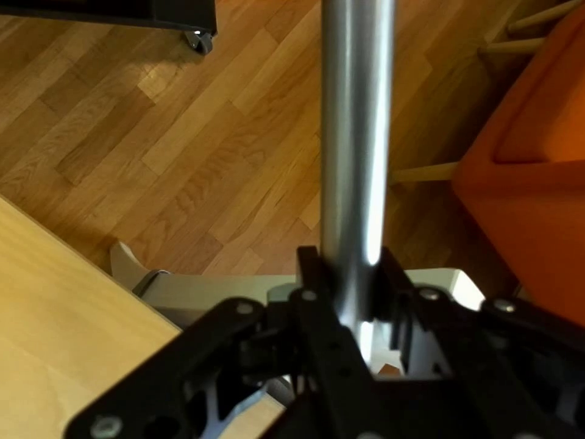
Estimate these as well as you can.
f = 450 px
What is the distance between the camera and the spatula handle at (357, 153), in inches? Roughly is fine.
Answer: Approximately 5 inches.
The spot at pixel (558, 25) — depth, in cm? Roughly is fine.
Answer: Approximately 126 centimetres.
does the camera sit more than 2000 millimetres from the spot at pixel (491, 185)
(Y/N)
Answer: N.
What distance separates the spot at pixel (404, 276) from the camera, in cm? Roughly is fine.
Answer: Approximately 14 centimetres.
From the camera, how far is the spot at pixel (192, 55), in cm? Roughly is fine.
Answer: Approximately 102 centimetres.
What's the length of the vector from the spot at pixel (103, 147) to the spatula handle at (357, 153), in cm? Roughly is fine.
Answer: Approximately 91 centimetres.
